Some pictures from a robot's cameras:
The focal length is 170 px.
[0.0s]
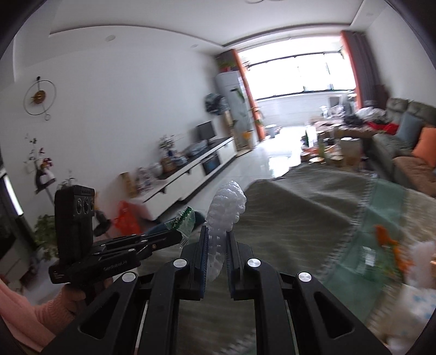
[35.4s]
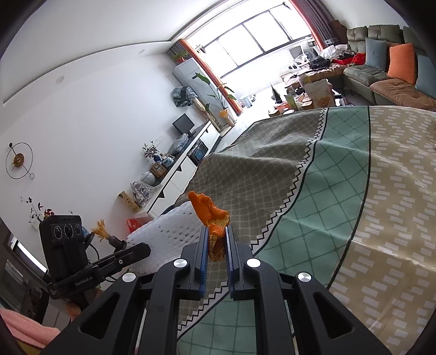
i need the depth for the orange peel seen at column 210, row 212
0.17 m
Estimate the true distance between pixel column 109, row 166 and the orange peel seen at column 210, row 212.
1.94 m
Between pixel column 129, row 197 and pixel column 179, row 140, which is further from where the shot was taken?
pixel column 179, row 140
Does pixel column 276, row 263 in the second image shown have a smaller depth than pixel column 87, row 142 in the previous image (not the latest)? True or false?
true
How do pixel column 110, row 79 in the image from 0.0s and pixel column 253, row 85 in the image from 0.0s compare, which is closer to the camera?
pixel column 110, row 79 in the image from 0.0s
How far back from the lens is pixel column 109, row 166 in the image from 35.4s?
1.64 m
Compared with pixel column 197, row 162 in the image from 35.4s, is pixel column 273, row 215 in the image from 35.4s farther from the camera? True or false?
false
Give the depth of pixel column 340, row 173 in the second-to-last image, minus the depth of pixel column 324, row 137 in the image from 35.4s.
0.10 m
